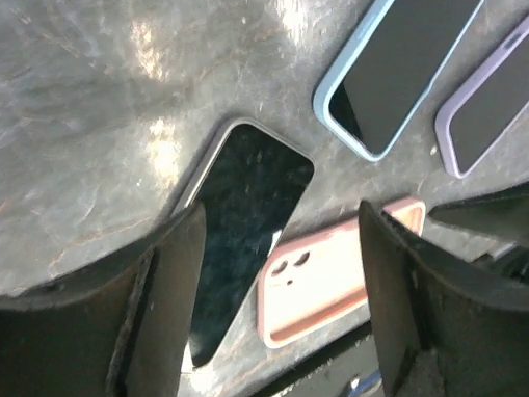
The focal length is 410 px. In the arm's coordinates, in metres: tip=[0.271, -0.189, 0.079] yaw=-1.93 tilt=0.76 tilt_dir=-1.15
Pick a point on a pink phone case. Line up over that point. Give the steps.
Pink phone case: at (313, 278)
Where the gripper would land: (203, 155)
Offset right in the picture ≈ 0.077 m
Offset up in the picture ≈ -0.110 m
Picture right, in the arm's axes = (cos(yaw), sin(yaw)) = (cos(-1.93), sin(-1.93)) = (-0.352, -0.936)
Picture up, in the arm's axes = (-sin(yaw), cos(yaw)) = (0.936, -0.352)
Move = offset right × picture right + offset up × picture up = 0.077 × (-0.352, -0.936) + (-0.110) × (0.936, -0.352) = (-0.130, -0.033) m
Target = tip + move = (0.271, -0.189) + (-0.130, -0.033) = (0.141, -0.222) m
Distance to move = √((-0.130)² + (-0.033)²) = 0.134 m
Lined up already (within 0.02 m)? 0.134 ≥ 0.02, so no
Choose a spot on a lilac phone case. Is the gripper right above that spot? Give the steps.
Lilac phone case: at (468, 89)
Where the gripper would land: (203, 155)
Offset right in the picture ≈ 0.213 m
Offset up in the picture ≈ 0.010 m
Picture right, in the arm's axes = (cos(yaw), sin(yaw)) = (cos(-1.93), sin(-1.93)) = (-0.352, -0.936)
Picture up, in the arm's axes = (-sin(yaw), cos(yaw)) = (0.936, -0.352)
Move = offset right × picture right + offset up × picture up = 0.213 × (-0.352, -0.936) + 0.010 × (0.936, -0.352) = (-0.066, -0.203) m
Target = tip + move = (0.271, -0.189) + (-0.066, -0.203) = (0.205, -0.392) m
Distance to move = √((-0.066)² + (-0.203)²) = 0.213 m
Lined up (within 0.02 m)? 0.213 ≥ 0.02, so no
